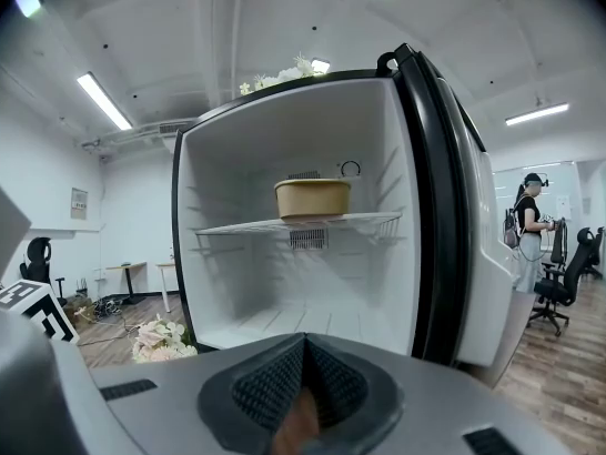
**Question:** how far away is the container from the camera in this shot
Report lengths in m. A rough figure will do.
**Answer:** 0.22 m

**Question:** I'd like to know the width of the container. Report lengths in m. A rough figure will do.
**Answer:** 0.05 m

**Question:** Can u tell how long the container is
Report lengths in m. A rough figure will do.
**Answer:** 0.10 m

